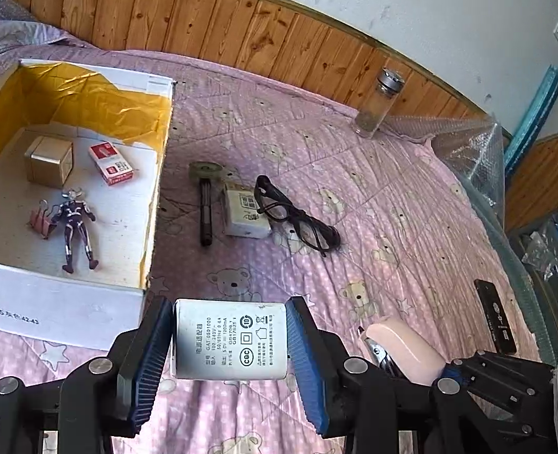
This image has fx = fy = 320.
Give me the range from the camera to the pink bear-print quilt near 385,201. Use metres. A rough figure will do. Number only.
0.62
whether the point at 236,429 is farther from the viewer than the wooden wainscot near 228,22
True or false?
false
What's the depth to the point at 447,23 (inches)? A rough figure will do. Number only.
27
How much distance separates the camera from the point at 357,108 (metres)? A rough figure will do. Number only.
0.86
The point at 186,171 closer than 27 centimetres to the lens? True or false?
false
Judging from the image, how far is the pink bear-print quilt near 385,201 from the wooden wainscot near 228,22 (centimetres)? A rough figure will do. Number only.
53
